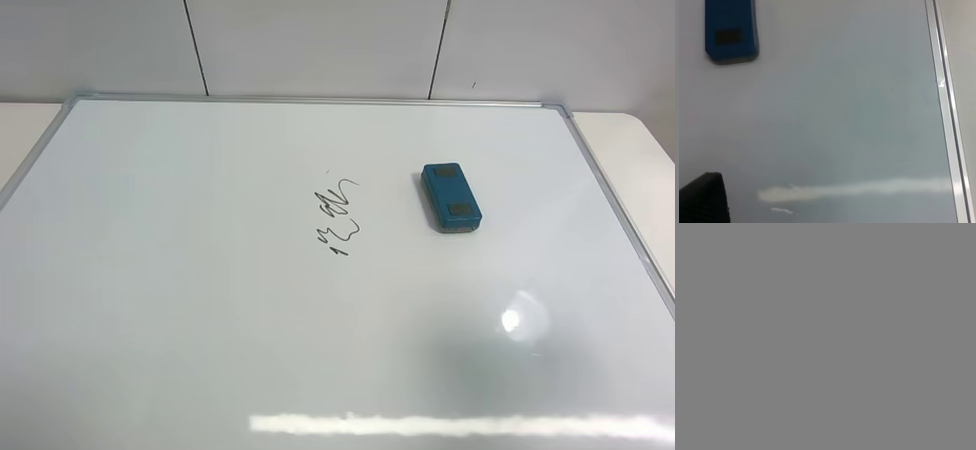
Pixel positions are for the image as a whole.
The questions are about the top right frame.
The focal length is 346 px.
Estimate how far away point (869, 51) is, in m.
0.418
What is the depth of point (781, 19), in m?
0.436
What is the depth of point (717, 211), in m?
0.112
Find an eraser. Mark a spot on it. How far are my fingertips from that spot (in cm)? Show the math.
Where the fingertips would meet: pixel (875, 207), depth ~ 12.0 cm
Eraser: pixel (729, 19), depth ~ 40.8 cm
Forward = object depth - fingertip depth = 40.8 - 12.0 = 28.8 cm
Right of the fingertips ~ -15.9 cm
Down from the fingertips ~ -14.5 cm
Total distance = sqrt(forward**2 + right**2 + down**2) = sqrt(28.8**2 + (-15.9)**2 + (-14.5)**2) = 36.0 cm
